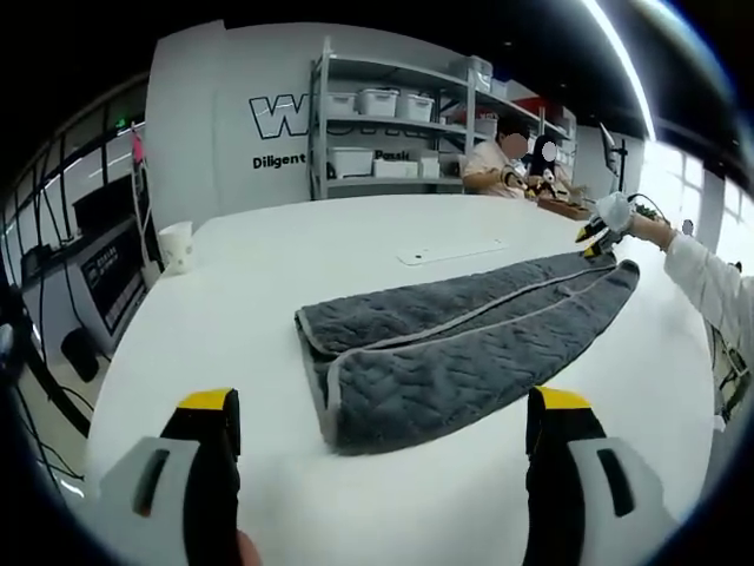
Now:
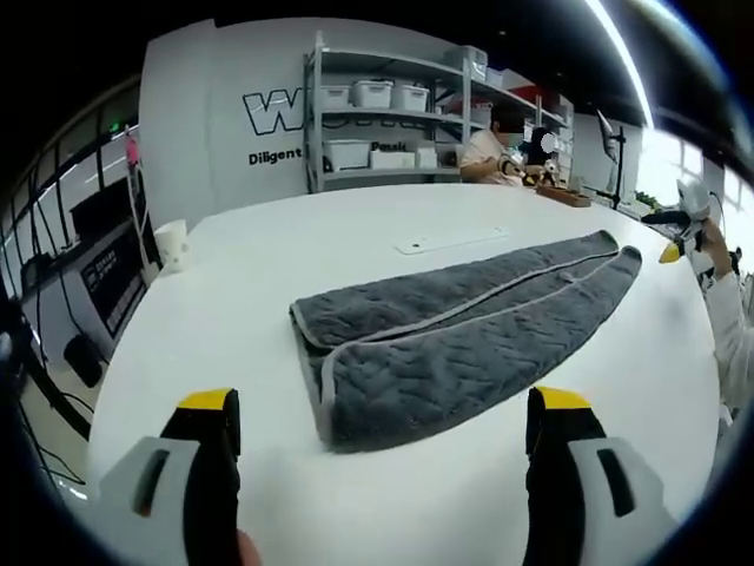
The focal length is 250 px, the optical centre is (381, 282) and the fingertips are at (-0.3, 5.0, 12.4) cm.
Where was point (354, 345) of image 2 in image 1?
[358, 352]
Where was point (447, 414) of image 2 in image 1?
[446, 420]
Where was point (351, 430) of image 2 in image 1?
[355, 434]
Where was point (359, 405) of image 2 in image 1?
[363, 410]
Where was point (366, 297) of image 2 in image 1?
[371, 306]
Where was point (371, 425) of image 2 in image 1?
[374, 429]
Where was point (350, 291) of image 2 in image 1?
[355, 300]
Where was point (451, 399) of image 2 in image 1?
[451, 405]
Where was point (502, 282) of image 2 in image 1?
[501, 294]
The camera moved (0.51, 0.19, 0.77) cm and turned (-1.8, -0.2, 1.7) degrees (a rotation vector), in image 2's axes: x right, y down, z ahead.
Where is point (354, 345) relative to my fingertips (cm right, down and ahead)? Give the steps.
In image 1: (358, 352)
Lens distortion: small
Without the rotation = (358, 352) rotated by (1.8, 0.2, -1.7) degrees = (361, 344)
Parallax in x = 361 − 354 = 7 px, too small to triangulate
Estimated depth ≈ 19.5 cm
Right of the camera = (x − centre x) × depth / focal length = (354 − 381) × 19.5 / 250 = -2.1 cm
Down from the camera = (y − centre y) × depth / focal length = (345 − 282) × 19.5 / 250 = 4.9 cm
From the fingertips = (right, down, depth) − fingertips = (-2.1, 4.9, 19.5) − (-0.3, 5.0, 12.4) = (-1.8, -0.1, 7.1) cm
Would the fingertips close on that exact spot? no
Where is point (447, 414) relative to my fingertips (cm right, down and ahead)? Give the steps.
In image 1: (446, 420)
Lens distortion: too large to triangulate
Estimated depth ≈ 14.5 cm
Right of the camera ≈ 4.4 cm
Down from the camera ≈ 8.8 cm
From the fingertips = (right, down, depth) − fingertips = (4.4, 8.8, 14.5) − (-0.3, 5.0, 12.4) = (4.7, 3.8, 2.1) cm
Would the fingertips close on that exact spot? no
